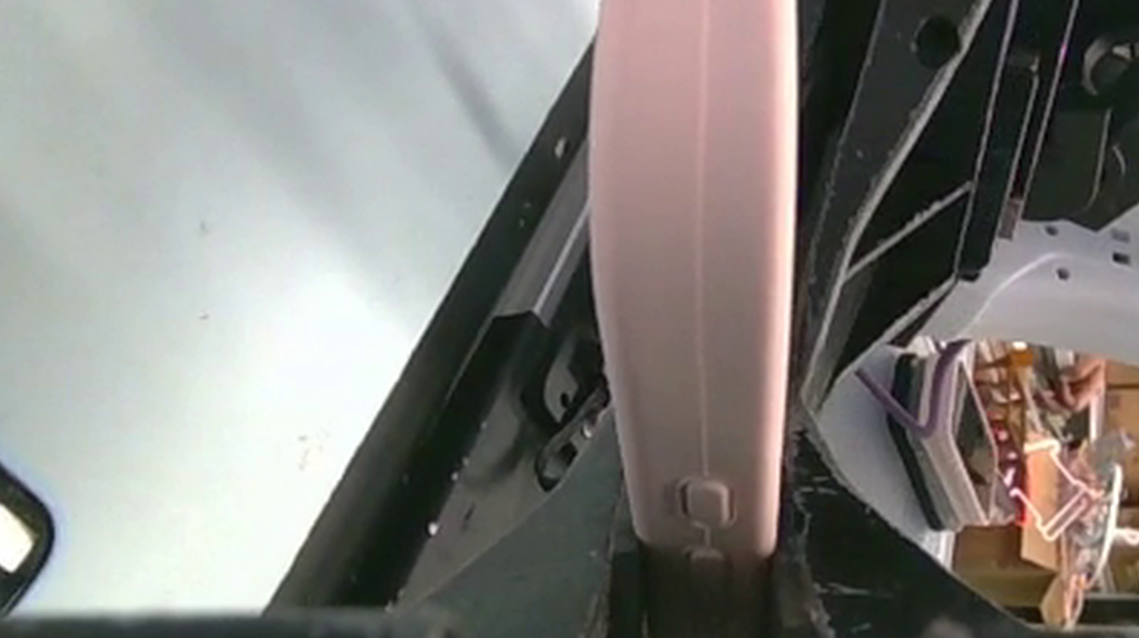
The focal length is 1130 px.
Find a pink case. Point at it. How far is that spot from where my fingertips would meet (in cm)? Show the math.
Where the fingertips would meet: at (706, 415), depth ~ 14.9 cm
Pink case: at (694, 102), depth ~ 6.6 cm
Ahead = object depth - fingertip depth = 6.6 - 14.9 = -8.3 cm
Right of the fingertips ~ 0.0 cm
Down from the fingertips ~ -2.8 cm
Straight-line distance = sqrt(ahead**2 + right**2 + down**2) = sqrt((-8.3)**2 + 0.0**2 + (-2.8)**2) = 8.8 cm
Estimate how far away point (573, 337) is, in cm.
45.7
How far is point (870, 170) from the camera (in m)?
0.202
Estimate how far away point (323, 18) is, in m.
0.357
